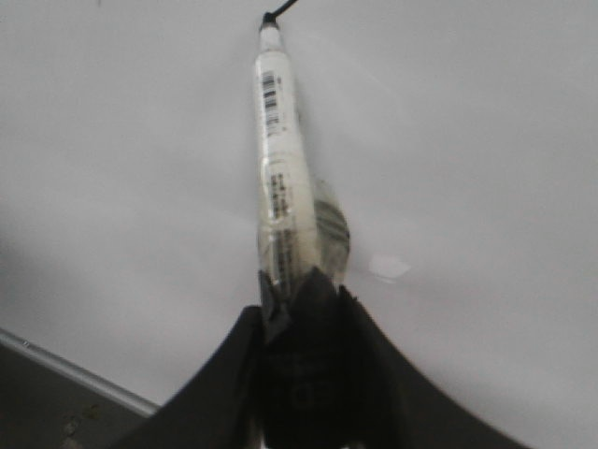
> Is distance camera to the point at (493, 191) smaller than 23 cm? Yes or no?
Yes.
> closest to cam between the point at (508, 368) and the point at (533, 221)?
The point at (533, 221).
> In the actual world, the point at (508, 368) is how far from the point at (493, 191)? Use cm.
7.8 cm.
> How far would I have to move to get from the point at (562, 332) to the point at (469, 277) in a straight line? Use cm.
3.8 cm.
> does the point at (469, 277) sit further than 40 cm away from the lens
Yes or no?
No.
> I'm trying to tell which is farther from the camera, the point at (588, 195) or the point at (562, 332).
The point at (562, 332).
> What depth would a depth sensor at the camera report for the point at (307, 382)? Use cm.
9.3 cm.
